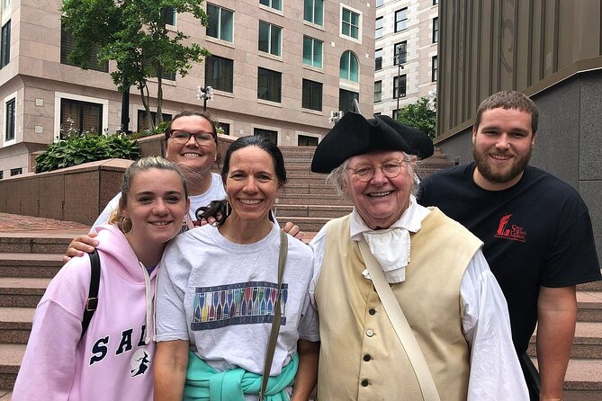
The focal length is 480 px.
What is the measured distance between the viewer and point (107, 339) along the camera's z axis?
195cm

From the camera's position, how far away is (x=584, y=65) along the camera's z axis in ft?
20.8

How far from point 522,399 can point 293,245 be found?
108 centimetres

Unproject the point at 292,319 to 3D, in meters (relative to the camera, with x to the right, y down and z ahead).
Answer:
(-0.03, 0.51, 2.06)

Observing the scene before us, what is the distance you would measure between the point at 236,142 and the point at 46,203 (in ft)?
33.3

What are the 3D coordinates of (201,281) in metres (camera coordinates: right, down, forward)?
(-0.42, 0.34, 2.00)

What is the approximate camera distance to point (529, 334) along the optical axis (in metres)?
2.37

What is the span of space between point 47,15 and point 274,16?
13.1 meters

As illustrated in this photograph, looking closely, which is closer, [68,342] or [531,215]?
[68,342]

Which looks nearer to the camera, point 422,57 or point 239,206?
point 239,206

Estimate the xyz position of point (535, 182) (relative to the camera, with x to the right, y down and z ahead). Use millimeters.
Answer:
(1163, -91, 2363)

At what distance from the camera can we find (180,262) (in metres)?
2.05

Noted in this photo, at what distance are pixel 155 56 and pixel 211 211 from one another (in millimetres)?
15520

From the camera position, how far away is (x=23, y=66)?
21188 mm

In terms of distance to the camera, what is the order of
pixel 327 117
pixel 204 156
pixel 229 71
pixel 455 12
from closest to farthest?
pixel 204 156, pixel 455 12, pixel 229 71, pixel 327 117

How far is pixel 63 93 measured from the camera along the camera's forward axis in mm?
22297

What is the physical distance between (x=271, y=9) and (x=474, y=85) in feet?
70.6

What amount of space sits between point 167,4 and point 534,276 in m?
16.1

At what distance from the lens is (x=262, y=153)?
2.12m

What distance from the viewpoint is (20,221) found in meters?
10.2

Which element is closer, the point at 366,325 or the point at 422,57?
the point at 366,325

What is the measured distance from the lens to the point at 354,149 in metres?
1.95

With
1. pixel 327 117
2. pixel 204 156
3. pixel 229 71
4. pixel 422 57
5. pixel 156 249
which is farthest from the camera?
pixel 422 57
